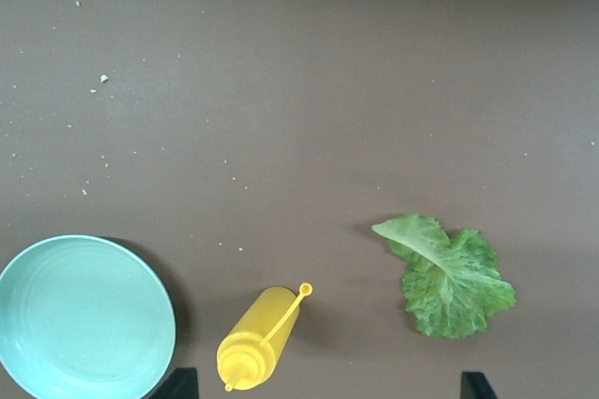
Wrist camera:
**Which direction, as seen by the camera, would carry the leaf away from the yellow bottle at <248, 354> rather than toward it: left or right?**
right

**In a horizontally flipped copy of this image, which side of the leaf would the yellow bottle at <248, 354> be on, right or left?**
right

